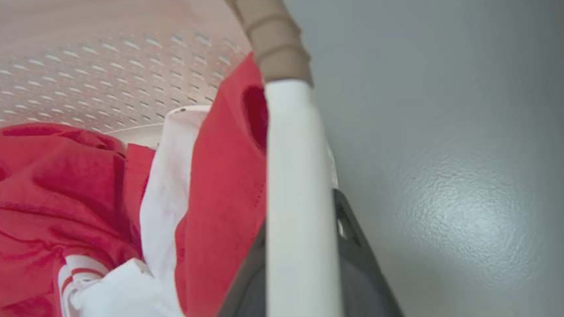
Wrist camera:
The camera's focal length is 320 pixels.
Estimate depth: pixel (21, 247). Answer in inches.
6.7
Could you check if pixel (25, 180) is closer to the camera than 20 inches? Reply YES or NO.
YES.
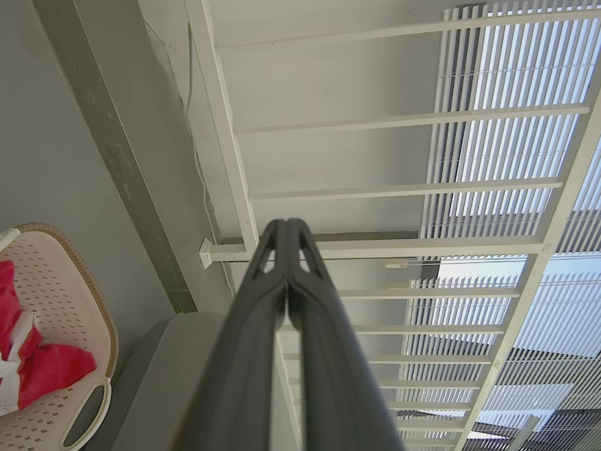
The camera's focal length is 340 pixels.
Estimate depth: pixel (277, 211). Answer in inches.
45.1
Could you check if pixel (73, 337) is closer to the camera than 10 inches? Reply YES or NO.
NO.
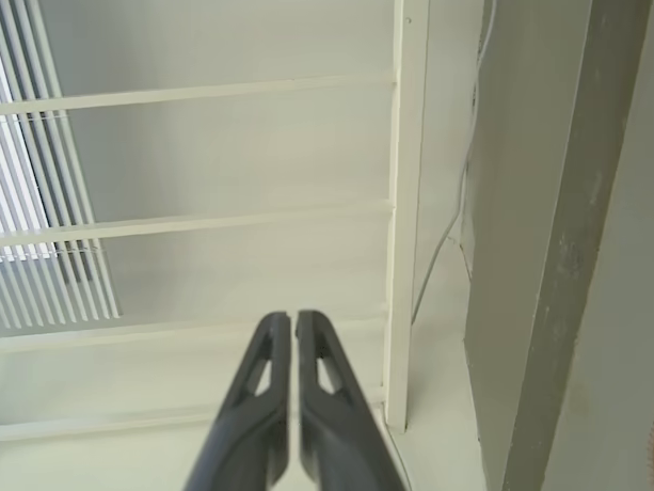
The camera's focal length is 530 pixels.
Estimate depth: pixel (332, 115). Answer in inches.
39.0
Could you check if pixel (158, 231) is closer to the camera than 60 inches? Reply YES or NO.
YES.
